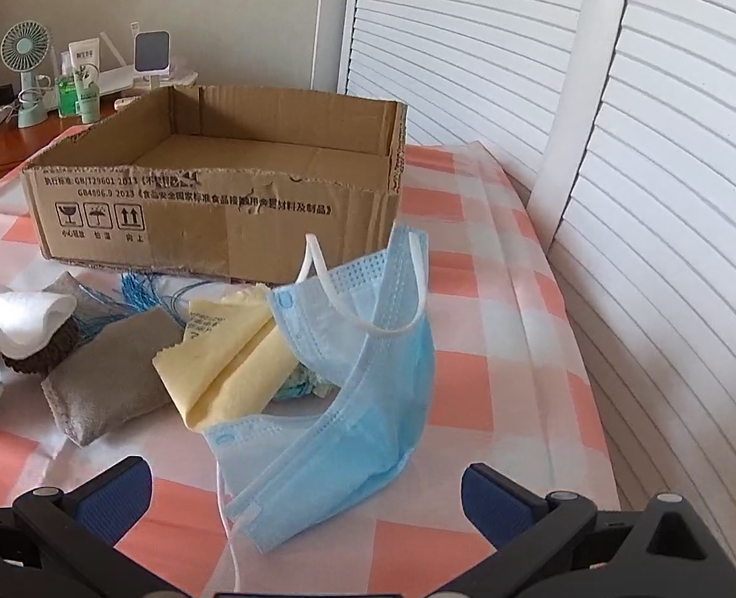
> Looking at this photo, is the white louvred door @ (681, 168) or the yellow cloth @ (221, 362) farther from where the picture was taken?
The white louvred door is the farther one.
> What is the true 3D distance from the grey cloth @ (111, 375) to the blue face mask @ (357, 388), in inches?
roughly 4.9 in
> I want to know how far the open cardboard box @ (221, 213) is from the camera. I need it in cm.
Close to 27.3 cm.
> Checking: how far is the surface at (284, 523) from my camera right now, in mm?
Around 168 mm.
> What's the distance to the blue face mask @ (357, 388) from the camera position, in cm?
Looks like 18.0 cm.
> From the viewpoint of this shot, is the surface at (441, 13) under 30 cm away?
no
